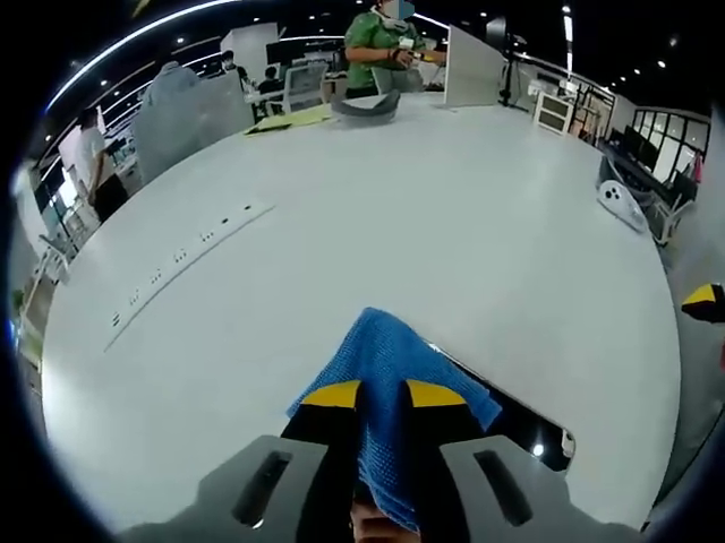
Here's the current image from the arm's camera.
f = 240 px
Tell me which of the yellow-green sheet seen at (290, 119) and the table seen at (374, 216) sits nearer to the lens. Tell me briefly.
Answer:
The table.
Which would the camera see as farther away: the spot at pixel (472, 300) or the spot at pixel (367, 344)? Tell me briefly.
Answer:
It would be the spot at pixel (472, 300).
Answer this for the image: the spot at pixel (419, 276) closer to the camera than the spot at pixel (367, 179)? Write 1 for yes and 0 for no.
Answer:
1
Please compute the straight-line distance between the spot at pixel (312, 281) and the yellow-green sheet seen at (290, 119). Tell me briefly.
Answer:
The distance is about 66.4 cm.
Compute the depth of the spot at pixel (545, 304) in camera coordinates. Tell me briefly.
Answer:
Maybe 16.9 cm.
Estimate, in the real 3D scene, the distance from the spot at pixel (367, 344) to the table seen at (374, 216). Tell me briefly.
Answer:
Close to 15.4 cm.
camera to the spot at pixel (450, 172) distance pls
Tell me briefly.
Answer:
I'd estimate 31.9 cm.
